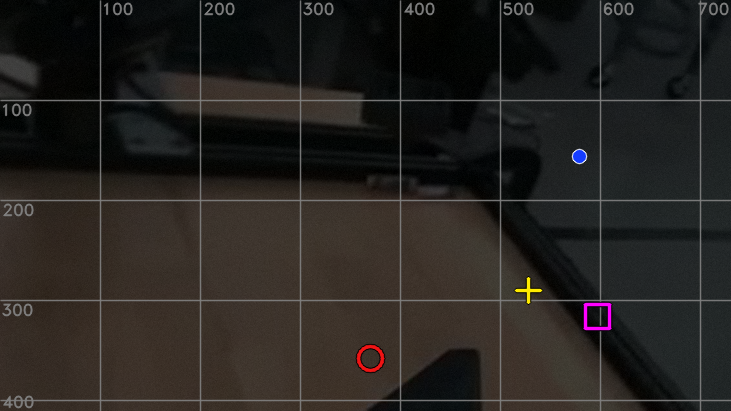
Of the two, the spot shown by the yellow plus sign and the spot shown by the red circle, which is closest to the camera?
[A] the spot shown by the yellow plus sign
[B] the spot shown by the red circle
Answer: [B]
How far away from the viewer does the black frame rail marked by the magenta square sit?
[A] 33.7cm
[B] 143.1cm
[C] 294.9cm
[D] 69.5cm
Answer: [D]
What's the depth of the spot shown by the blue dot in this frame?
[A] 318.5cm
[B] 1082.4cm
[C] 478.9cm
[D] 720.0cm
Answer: [A]
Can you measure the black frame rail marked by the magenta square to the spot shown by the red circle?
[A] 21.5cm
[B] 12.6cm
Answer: [A]
